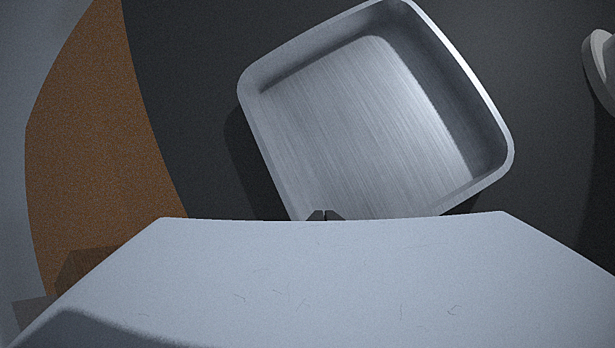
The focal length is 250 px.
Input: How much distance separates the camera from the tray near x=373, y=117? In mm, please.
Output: Somewhere near 168 mm.
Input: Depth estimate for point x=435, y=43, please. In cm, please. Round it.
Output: 14 cm.
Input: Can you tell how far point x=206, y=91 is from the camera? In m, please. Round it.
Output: It's roughly 0.21 m from the lens.
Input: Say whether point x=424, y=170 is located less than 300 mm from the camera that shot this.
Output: Yes
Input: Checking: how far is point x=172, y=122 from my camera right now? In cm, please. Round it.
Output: Roughly 22 cm from the viewpoint.
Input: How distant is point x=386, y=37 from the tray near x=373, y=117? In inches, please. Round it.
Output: About 3 in, straight-line.
